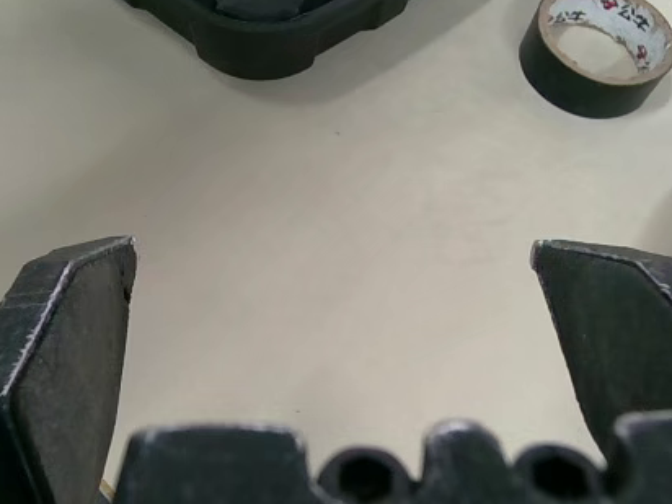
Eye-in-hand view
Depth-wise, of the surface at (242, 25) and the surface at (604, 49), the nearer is the surface at (242, 25).
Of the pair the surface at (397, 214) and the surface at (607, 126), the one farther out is the surface at (607, 126).
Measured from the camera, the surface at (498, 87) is 24.0 cm away.
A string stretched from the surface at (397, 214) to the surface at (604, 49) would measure 11.7 cm.
